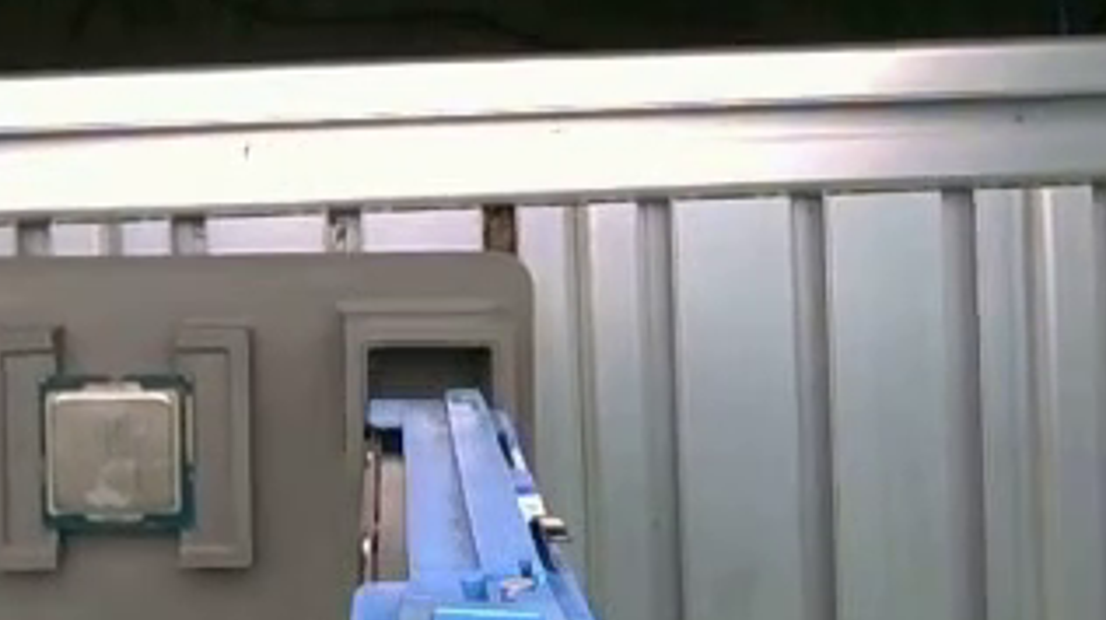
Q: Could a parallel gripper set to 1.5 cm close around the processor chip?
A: No.
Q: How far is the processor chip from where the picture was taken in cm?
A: 33.6 cm.
